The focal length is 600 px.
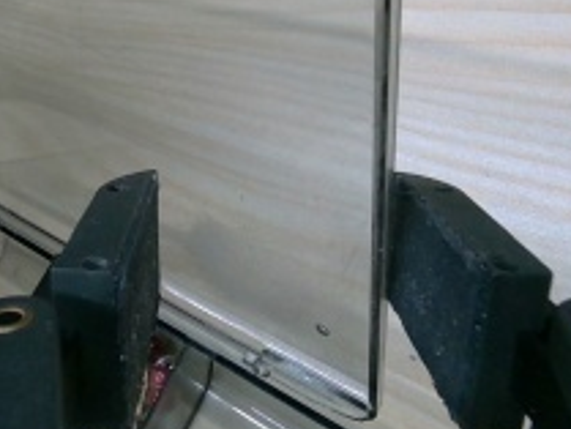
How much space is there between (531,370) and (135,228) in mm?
53

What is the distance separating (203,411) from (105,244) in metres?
0.14

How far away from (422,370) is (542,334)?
4.23 inches

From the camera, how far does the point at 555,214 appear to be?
184mm

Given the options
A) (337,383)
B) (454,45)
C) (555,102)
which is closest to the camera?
(337,383)

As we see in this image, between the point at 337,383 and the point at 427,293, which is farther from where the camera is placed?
the point at 337,383

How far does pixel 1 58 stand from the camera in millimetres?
154

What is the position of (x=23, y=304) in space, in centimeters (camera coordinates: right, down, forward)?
(-3.1, 1.1, 6.8)

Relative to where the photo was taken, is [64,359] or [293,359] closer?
[64,359]

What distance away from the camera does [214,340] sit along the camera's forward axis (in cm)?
15.6

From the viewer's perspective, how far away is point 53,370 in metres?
0.06

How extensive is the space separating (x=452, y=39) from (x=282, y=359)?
0.452ft

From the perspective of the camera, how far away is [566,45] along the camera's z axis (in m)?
0.20

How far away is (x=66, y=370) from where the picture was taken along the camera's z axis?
0.07 metres

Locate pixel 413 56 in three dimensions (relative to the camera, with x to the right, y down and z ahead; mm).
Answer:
(47, -58, 221)

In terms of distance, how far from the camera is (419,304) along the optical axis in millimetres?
93

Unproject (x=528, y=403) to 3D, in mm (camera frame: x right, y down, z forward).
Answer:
(30, 23, 78)

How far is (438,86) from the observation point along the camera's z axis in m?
0.21

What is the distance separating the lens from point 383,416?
0.18m

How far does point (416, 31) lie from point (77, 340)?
190mm

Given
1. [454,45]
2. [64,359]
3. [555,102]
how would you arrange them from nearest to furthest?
[64,359] < [555,102] < [454,45]

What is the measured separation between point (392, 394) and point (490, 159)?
8.0cm

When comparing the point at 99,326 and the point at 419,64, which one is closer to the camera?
the point at 99,326
